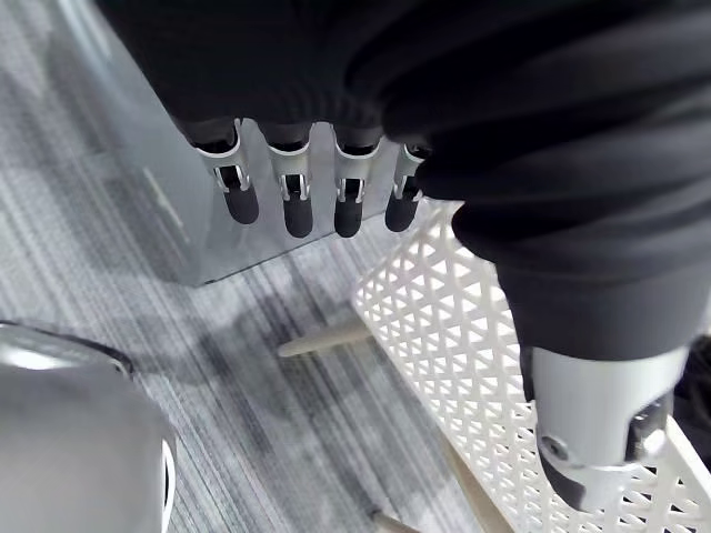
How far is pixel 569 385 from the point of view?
2.95 inches

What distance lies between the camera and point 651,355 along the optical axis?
62 mm

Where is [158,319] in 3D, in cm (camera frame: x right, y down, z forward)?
(-32.5, 6.6, 53.0)

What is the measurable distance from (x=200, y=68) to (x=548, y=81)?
6.0 cm

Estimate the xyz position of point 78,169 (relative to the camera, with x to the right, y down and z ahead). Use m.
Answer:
(-0.462, -0.175, 0.542)

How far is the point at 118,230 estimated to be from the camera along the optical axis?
0.54 meters

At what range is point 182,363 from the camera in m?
0.53

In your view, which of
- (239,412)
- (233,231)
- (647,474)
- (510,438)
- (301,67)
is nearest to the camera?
(301,67)

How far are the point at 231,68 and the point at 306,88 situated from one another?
0.01m

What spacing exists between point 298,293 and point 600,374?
0.59 m

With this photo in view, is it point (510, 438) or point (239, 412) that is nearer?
point (510, 438)

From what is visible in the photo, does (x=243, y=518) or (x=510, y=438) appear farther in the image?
(x=243, y=518)

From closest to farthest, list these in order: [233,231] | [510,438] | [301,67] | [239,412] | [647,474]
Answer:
[301,67], [647,474], [510,438], [233,231], [239,412]

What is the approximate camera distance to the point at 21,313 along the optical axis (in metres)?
0.46

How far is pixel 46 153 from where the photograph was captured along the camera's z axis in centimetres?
52.9

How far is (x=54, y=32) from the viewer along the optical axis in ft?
1.91

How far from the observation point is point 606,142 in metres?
0.04

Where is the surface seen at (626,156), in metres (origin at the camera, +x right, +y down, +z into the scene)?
(0.034, -0.016, 0.043)

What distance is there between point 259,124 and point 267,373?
1.767 feet

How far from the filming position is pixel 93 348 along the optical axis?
19.21 inches

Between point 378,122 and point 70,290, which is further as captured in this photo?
point 70,290

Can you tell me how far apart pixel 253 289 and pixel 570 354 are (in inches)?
23.05

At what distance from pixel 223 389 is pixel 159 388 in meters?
0.09
